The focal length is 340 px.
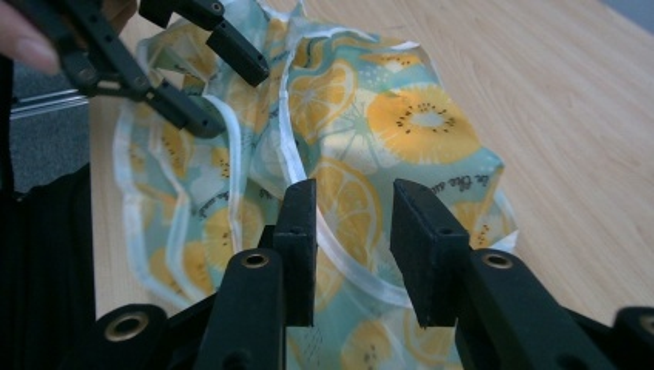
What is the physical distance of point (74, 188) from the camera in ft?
1.057

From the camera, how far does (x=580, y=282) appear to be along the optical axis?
218 millimetres

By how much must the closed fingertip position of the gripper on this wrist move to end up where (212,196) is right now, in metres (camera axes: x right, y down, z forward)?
(-0.074, 0.000, 0.080)

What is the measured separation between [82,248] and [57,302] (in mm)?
44

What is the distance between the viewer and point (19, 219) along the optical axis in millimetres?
298

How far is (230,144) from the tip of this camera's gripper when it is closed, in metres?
0.107

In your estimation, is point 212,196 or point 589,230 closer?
point 212,196

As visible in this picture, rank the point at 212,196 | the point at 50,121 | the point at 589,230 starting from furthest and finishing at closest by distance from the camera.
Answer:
the point at 50,121 > the point at 589,230 > the point at 212,196

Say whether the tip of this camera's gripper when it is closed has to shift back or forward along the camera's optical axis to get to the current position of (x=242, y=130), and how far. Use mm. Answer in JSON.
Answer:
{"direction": "forward", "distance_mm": 84}

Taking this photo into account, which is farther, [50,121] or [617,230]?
[50,121]

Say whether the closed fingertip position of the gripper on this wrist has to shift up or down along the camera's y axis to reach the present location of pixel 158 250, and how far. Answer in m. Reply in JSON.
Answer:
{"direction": "down", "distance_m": 0.030}

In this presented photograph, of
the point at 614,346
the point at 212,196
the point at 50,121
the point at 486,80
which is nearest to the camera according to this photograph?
the point at 614,346

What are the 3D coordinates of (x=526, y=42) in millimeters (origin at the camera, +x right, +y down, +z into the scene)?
(222, -158, 369)

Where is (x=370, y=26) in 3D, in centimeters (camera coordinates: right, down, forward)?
(4.9, -17.5, 37.0)

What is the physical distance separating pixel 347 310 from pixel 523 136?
23.7 centimetres

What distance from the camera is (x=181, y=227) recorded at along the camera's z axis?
18.8 cm

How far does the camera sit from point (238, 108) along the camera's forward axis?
208 millimetres

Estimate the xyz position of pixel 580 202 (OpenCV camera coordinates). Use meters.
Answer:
(0.193, 0.014, 0.253)

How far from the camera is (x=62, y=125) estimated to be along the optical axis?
1.077 m

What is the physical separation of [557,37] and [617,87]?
0.287 ft

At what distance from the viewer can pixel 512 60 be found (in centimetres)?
34.8

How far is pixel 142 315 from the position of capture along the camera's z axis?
5.7cm

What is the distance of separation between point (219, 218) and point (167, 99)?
0.069 m

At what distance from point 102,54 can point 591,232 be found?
322 millimetres

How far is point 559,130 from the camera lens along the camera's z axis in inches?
11.58

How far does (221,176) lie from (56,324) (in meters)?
0.187
